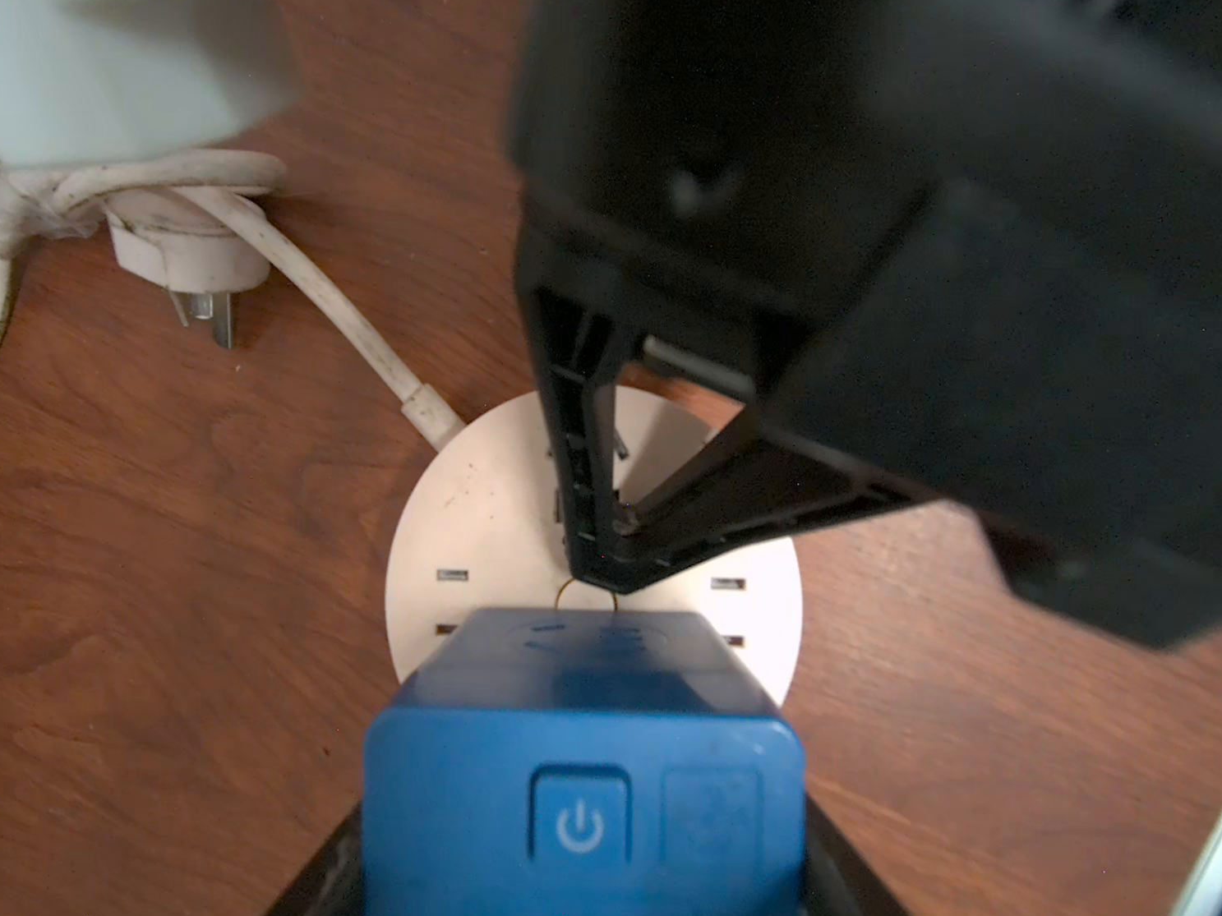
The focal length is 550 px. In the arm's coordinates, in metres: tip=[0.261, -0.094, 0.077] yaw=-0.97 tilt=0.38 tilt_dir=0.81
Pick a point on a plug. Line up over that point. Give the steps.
Plug: pixel (579, 748)
Going straight down, the gripper lands at: (586, 791)
Offset right in the picture ≈ 0.001 m
Offset up in the picture ≈ 0.020 m
Picture right, in the arm's axes = (cos(yaw), sin(yaw)) = (cos(-0.97), sin(-0.97)) = (0.565, -0.825)
Picture up, in the arm's axes = (-sin(yaw), cos(yaw)) = (0.825, 0.565)
Move = offset right · picture right + offset up · picture up = 0.001 · (0.565, -0.825) + 0.020 · (0.825, 0.565) = (0.017, 0.010) m
Goal = tip + move = (0.261, -0.094) + (0.017, 0.010) = (0.278, -0.084) m
Length of the move = √(0.017² + 0.010²) = 0.01972 m
Already lined up (within 0.02 m)? 0.01972 < 0.02, so yes
